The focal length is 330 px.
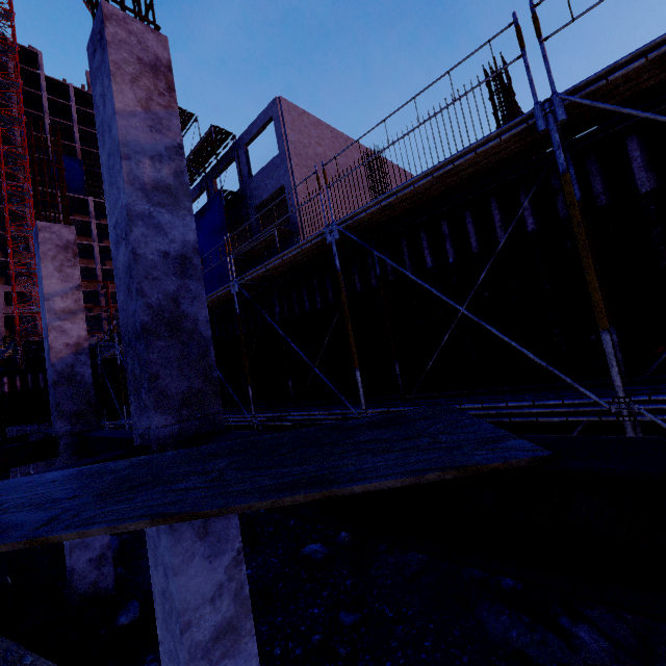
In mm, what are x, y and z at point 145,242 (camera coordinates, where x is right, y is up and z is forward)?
(-1682, 806, 2982)

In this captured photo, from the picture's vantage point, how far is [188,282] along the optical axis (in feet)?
10.5

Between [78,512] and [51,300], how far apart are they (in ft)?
22.6

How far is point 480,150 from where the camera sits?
4953 mm

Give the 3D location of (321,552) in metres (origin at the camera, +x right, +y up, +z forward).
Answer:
(-0.24, -4.37, 6.64)

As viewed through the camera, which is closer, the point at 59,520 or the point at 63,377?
the point at 59,520

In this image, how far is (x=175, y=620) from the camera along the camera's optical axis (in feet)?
8.83

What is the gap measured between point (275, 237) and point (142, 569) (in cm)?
1427

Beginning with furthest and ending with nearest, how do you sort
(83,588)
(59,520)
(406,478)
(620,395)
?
(83,588), (620,395), (59,520), (406,478)

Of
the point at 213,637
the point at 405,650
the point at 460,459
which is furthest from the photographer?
the point at 405,650

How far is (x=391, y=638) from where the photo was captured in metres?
4.56

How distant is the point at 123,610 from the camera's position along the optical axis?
6.00 metres

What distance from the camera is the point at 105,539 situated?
630 cm

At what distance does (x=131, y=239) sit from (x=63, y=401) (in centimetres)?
514

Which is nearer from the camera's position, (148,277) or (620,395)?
(148,277)

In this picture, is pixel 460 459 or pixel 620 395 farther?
pixel 620 395

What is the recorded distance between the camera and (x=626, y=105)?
4777 millimetres

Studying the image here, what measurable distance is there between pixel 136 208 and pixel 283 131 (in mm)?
17823

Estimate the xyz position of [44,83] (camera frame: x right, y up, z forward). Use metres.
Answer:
(-50.22, 43.34, 57.91)

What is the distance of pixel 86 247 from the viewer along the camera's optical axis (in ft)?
184

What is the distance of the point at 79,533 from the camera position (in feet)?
3.57

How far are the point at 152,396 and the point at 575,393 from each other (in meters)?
5.60

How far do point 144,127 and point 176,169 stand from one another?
1.40ft
